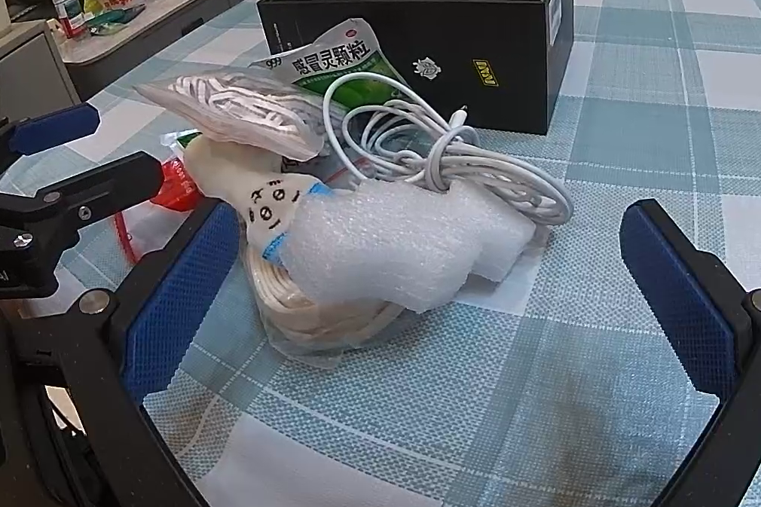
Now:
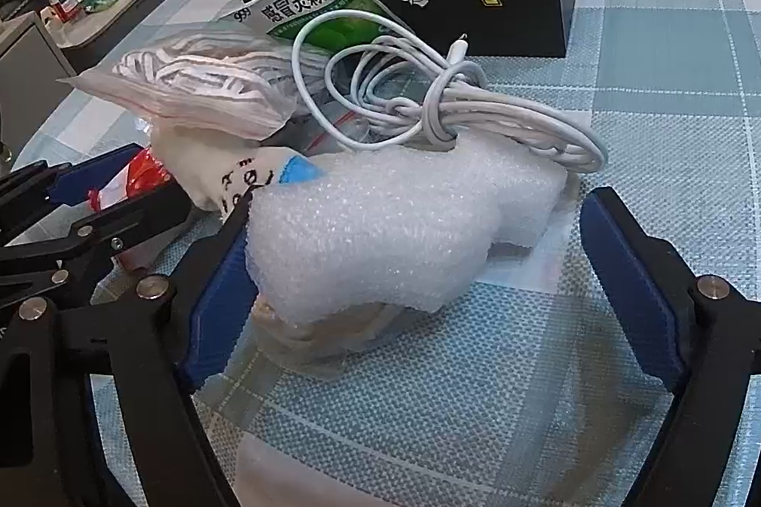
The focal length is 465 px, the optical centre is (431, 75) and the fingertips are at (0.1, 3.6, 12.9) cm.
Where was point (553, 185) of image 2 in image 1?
[523, 235]
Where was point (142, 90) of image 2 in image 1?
[196, 109]
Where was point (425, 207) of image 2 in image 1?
[429, 231]
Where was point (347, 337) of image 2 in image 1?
[347, 334]
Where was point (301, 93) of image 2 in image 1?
[329, 135]
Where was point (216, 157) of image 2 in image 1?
[247, 176]
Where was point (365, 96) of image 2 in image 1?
[374, 148]
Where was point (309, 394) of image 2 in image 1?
[305, 383]
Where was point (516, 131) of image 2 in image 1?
[504, 184]
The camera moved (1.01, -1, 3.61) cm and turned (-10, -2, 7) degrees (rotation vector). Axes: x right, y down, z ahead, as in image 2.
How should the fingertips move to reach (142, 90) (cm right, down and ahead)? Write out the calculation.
In image 1: (196, 109)
Lens distortion: too large to triangulate
Depth ≈ 13.1 cm
Right of the camera ≈ -9.5 cm
Down from the camera ≈ 0.5 cm
From the fingertips = (right, down, depth) − fingertips = (-9.5, 0.5, 13.1) − (0.1, 3.6, 12.9) = (-9.6, -3.1, 0.2) cm
Between the fingers? no
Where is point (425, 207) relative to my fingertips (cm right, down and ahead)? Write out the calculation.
In image 1: (429, 231)
Lens distortion: small
With the camera's turn undone = (429, 231) rotated by (10, 2, -7) degrees = (458, 143)
Shift in y = 143 − 207 = -64 px
Pixels from centre = 143 − 75 = 68 px
Depth = (focal length × move down − pixels from centre × move ahead) ÷ shift = (465 × (-1) − 68 × 3.61) ÷ (-64) = (-465 − 245.48) ÷ (-64) = -710.48 ÷ (-64) = 11.1 cm
Right of the camera ≈ -0.1 cm
Down from the camera ≈ 3.3 cm
From the fingertips = (right, down, depth) − fingertips = (-0.1, 3.3, 11.1) − (0.1, 3.6, 12.9) = (-0.2, -0.3, -1.8) cm
Between the fingers? yes
